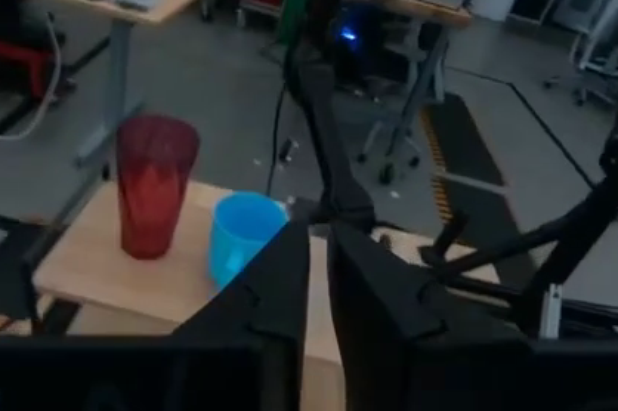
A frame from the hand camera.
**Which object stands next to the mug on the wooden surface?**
A tall red tumbler stands next to the mug.

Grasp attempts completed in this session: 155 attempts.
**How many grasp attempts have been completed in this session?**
A total of 155 grasp attempts have been completed.

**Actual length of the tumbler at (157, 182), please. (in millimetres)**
Roughly 172 millimetres at its longest.

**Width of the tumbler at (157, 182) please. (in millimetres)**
73 millimetres or so.

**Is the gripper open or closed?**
Almost fully closed.

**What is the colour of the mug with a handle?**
The mug is bright blue.

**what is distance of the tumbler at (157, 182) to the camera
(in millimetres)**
Around 515 millimetres.

